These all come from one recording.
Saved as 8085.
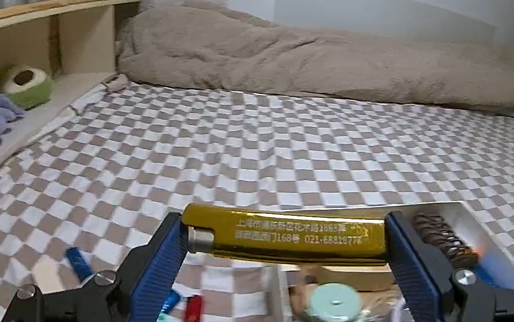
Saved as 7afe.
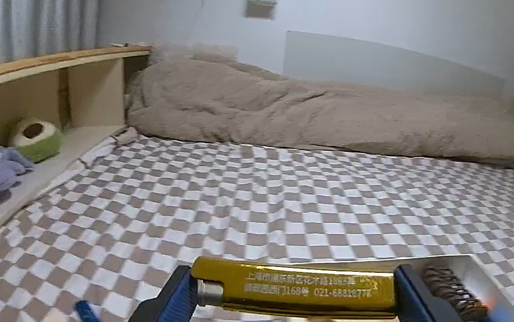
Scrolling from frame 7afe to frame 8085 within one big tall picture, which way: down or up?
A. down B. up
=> A.
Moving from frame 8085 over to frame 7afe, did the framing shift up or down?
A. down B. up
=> B.
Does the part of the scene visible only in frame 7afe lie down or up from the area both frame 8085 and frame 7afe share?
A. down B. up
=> B.
